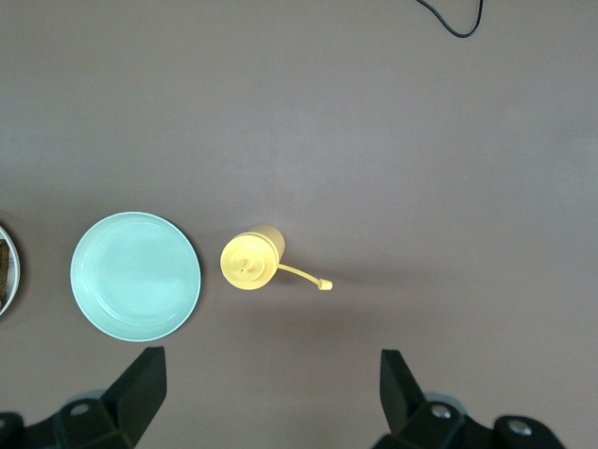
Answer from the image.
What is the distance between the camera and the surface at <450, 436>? ~94 mm
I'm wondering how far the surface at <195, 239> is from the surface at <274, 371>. ~244 mm
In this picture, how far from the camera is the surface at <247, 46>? ~546 mm
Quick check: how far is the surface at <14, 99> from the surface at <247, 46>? ~368 mm
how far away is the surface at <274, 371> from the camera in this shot ~579 mm
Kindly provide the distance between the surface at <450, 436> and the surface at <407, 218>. ~484 mm
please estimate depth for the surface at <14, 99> ~559 mm
